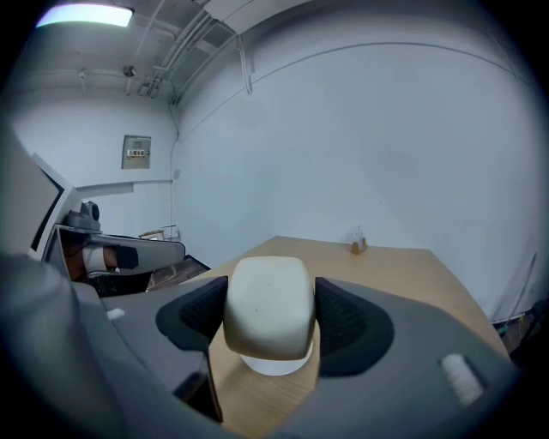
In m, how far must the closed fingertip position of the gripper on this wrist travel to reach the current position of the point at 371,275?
0.485

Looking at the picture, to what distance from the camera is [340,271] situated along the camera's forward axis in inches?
17.71

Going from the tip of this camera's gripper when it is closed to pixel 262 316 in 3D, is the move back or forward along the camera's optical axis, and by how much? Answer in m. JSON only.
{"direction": "back", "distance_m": 0.044}

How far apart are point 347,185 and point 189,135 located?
1961 mm

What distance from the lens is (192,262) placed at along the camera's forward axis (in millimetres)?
1803

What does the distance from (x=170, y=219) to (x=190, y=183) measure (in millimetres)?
797

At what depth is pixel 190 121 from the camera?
1.349 meters

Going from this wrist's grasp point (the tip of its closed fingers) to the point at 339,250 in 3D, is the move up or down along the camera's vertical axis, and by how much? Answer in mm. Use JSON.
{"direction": "down", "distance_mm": 122}

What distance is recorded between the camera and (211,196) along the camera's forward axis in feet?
4.183

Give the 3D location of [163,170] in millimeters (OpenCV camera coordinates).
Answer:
(-1705, -716, 1572)

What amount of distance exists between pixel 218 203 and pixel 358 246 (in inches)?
47.48

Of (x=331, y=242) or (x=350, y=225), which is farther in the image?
(x=331, y=242)

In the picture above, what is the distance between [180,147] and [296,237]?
207.4 centimetres

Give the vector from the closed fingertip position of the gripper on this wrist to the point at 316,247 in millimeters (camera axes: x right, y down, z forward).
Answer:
(240, 116, 580)

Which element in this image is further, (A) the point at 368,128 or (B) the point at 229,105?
(B) the point at 229,105

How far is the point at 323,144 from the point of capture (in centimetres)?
65.8

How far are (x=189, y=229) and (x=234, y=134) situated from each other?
1.489 meters

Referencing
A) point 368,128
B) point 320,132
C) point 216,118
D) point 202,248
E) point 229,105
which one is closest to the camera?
point 368,128

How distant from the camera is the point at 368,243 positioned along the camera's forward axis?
619mm

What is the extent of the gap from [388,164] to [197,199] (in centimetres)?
177.5

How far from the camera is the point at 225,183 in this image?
1.134 metres

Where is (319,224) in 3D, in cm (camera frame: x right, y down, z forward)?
(27.0, 4.5, 75.5)

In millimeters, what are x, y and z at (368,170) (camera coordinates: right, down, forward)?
(482, -240, 563)

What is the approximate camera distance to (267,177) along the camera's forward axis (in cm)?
89.1

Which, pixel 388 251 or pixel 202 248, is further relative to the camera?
pixel 202 248

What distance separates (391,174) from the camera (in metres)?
0.503

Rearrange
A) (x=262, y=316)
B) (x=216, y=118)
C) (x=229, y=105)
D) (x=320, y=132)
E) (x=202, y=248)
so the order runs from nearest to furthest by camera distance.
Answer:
1. (x=262, y=316)
2. (x=320, y=132)
3. (x=229, y=105)
4. (x=216, y=118)
5. (x=202, y=248)
